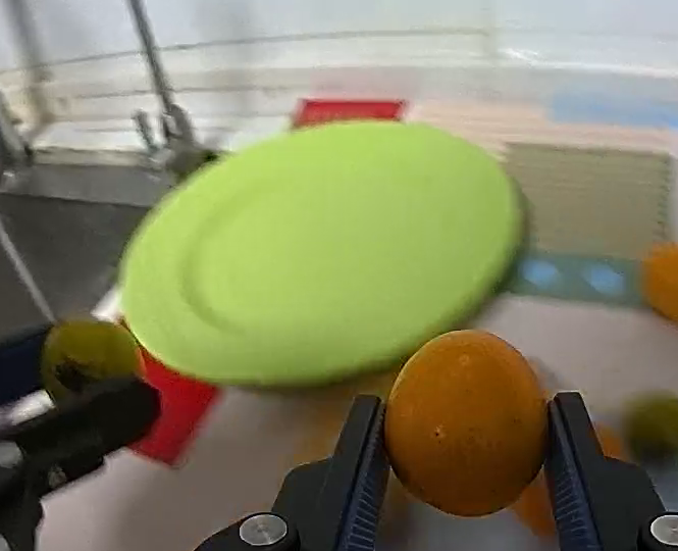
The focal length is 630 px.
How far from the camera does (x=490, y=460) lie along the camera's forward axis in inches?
3.87

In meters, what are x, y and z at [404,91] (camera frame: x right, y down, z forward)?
(0.045, -0.134, 0.443)

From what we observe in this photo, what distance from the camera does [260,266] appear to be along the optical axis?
34.7 cm

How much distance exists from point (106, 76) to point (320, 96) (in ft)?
0.83

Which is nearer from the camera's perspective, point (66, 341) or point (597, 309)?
point (66, 341)

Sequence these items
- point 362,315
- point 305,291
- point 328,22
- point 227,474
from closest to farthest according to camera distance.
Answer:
point 227,474 < point 362,315 < point 305,291 < point 328,22

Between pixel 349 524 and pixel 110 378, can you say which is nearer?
pixel 349 524

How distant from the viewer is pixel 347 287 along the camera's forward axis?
317 mm

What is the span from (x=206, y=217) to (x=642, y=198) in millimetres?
260

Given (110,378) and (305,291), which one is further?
(305,291)

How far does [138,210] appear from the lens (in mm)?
479

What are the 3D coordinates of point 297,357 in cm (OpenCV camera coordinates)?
(-1.9, 3.6, 27.7)

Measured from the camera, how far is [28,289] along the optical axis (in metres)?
0.44

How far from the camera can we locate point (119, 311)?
341mm

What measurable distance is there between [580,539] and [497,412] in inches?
1.14

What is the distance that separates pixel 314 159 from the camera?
1.341 feet

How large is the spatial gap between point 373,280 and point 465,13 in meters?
0.21

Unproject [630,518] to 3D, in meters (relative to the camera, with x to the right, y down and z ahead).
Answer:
(0.037, 0.033, 0.073)

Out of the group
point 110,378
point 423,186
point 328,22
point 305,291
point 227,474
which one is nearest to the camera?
point 110,378

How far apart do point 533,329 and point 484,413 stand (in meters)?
0.18

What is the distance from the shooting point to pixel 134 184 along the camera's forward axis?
0.51 m

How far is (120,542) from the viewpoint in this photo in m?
0.23

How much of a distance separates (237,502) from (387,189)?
0.676 feet
